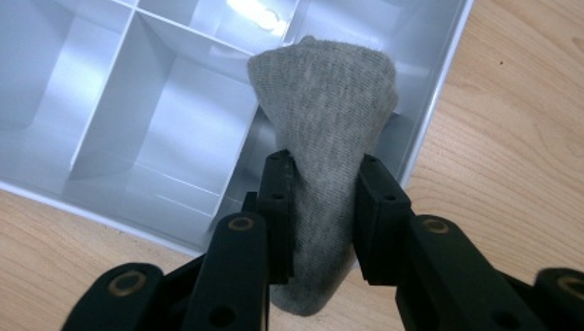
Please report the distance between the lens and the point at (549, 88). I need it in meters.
About 0.198 meters
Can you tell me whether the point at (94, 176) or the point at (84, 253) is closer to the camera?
The point at (94, 176)
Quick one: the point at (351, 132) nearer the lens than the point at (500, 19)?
Yes
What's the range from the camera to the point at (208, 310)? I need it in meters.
About 0.048 meters
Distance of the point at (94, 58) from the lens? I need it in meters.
About 0.181 meters
